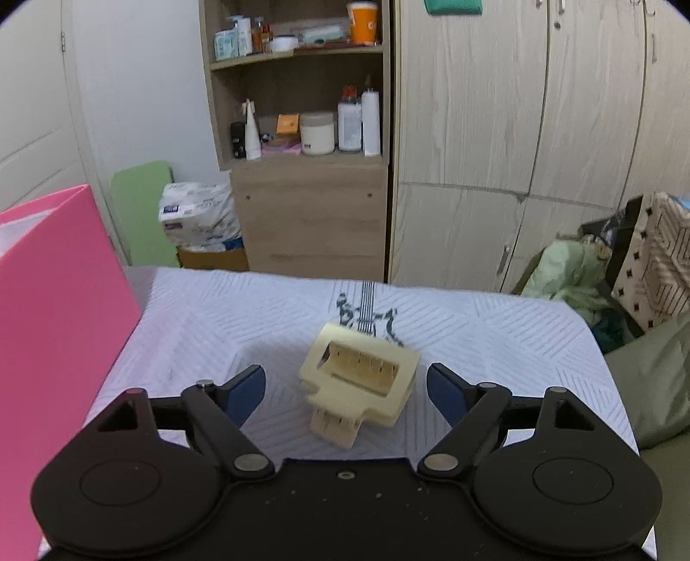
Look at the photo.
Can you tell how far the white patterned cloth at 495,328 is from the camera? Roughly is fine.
197 mm.
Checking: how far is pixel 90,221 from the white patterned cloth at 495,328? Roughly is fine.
271 mm.
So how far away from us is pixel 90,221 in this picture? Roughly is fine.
151 mm.
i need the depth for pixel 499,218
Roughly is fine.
849 mm.
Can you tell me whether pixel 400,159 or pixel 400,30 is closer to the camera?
Pixel 400,30.
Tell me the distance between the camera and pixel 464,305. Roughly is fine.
217 mm.
